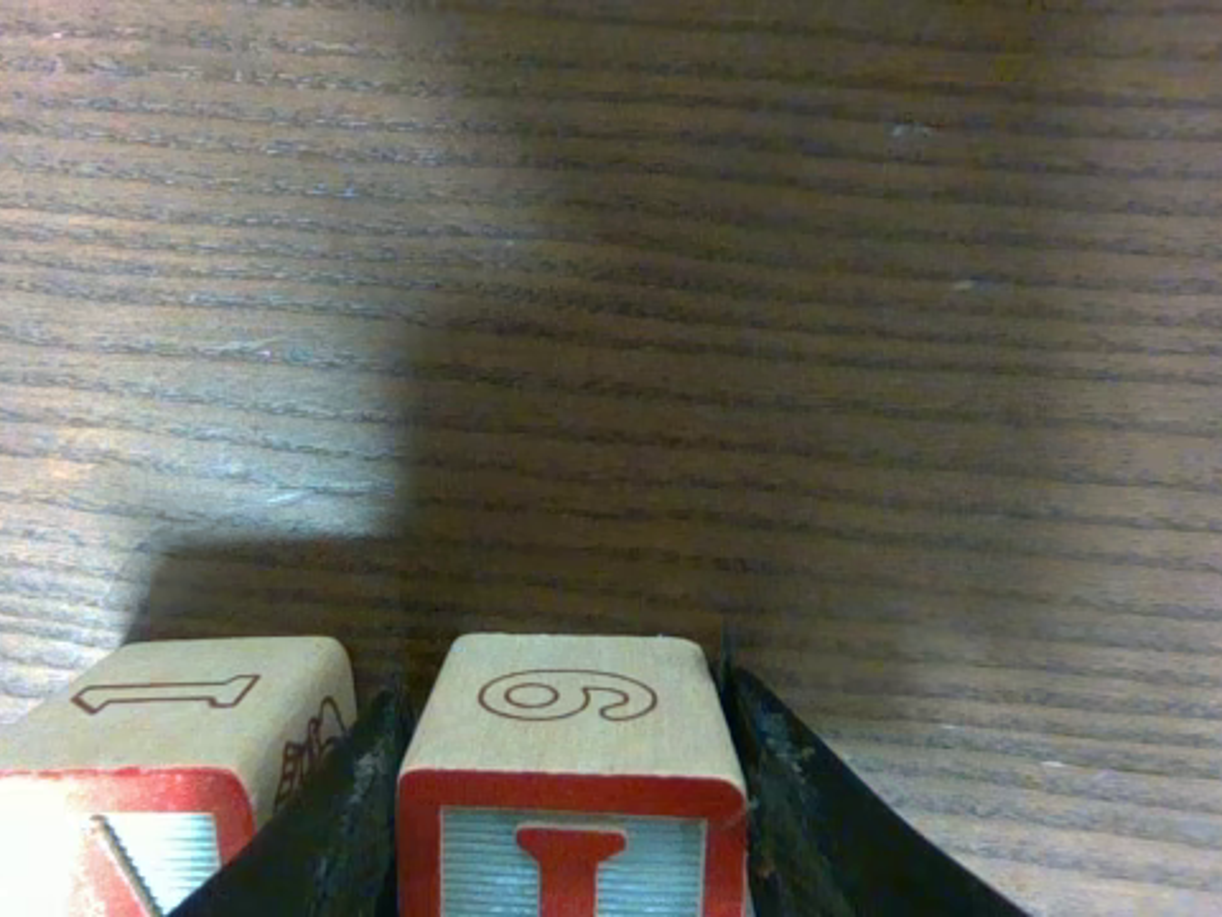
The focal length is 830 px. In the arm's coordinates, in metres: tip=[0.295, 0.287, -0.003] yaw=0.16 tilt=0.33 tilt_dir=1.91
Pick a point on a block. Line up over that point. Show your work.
Block: at (571, 778)
Spot straight below the gripper: (548, 758)
Gap right in the picture: about 0.004 m
Gap up in the picture: about 0.007 m (measured parallel to the ground, though from here the point appears below the landing spot)
Picture right, in the arm's axes = (cos(yaw), sin(yaw)) = (cos(0.16), sin(0.16)) = (0.987, 0.159)
Picture up, in the arm's axes = (-sin(yaw), cos(yaw)) = (-0.159, 0.987)
Move = gap right * picture right + gap up * picture up = 0.004 * (0.987, 0.159) + 0.007 * (-0.159, 0.987) = (0.003, 0.008) m
New position = tip + move = (0.295, 0.287) + (0.003, 0.008) = (0.298, 0.295) m
Distance to move = sqrt(0.003^2 + 0.008^2) = 0.009 m
Lined up before the move (within 0.02 m)? 0.009 < 0.02, so yes
